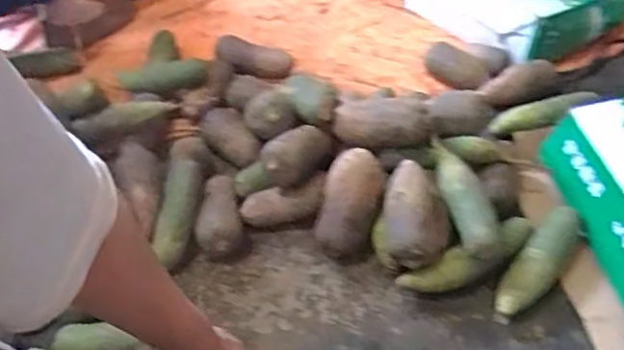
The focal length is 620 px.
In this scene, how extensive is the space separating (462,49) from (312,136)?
443 millimetres

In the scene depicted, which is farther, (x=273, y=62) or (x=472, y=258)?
(x=273, y=62)

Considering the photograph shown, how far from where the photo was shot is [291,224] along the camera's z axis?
0.935 m

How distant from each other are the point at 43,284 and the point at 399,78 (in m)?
0.958

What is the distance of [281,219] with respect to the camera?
0.924 m

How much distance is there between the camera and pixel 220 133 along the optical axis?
1010 millimetres

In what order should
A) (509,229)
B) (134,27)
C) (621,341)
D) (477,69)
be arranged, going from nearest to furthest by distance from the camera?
(621,341), (509,229), (477,69), (134,27)

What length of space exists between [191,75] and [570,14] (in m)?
0.686

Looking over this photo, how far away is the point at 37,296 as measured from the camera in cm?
30.2

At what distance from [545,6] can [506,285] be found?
1.820 feet

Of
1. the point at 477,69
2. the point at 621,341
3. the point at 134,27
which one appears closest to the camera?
the point at 621,341

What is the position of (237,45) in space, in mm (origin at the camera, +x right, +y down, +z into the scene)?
(-140, -243, 1158)

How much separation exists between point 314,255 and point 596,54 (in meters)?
0.718

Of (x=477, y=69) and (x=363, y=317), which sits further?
(x=477, y=69)

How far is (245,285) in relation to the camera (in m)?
0.877

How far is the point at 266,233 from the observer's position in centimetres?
93.0

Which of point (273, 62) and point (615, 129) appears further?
point (273, 62)

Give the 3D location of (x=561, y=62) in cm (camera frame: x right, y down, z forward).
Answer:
(47.4, -21.3, 117.0)

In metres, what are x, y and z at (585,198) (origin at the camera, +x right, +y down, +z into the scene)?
(0.405, 0.035, 0.915)

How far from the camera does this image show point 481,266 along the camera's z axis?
84.6 centimetres

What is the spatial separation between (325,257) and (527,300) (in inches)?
10.96

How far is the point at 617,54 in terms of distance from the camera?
1212mm

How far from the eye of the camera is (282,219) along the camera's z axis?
0.923m
